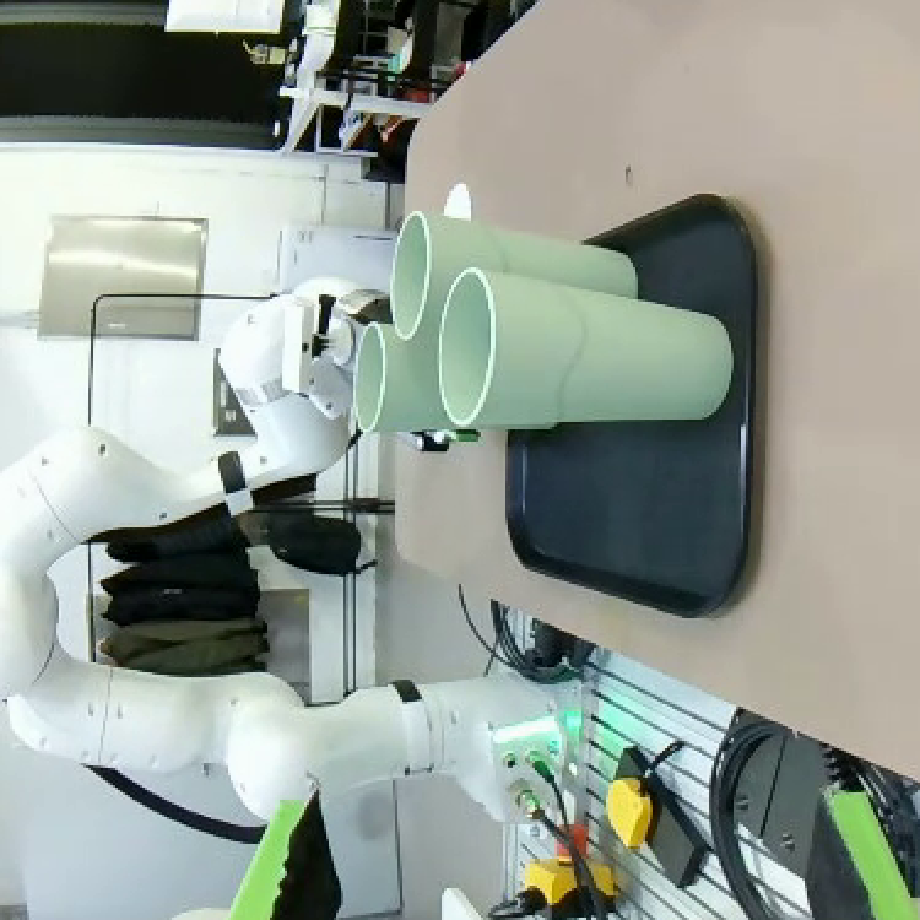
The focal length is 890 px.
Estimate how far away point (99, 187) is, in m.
3.725
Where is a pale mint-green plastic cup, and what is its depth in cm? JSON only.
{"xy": [536, 354], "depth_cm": 44.9}
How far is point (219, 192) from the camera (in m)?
3.954
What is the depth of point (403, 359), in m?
0.621
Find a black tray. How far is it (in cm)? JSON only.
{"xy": [629, 509], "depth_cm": 63.3}
